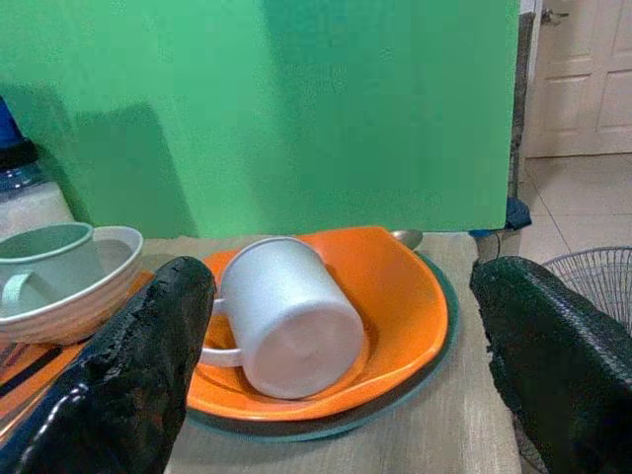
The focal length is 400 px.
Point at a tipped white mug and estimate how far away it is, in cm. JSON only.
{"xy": [289, 313], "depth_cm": 22.8}
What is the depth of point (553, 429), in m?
0.07
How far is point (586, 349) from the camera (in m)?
0.06
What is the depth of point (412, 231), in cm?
41.6
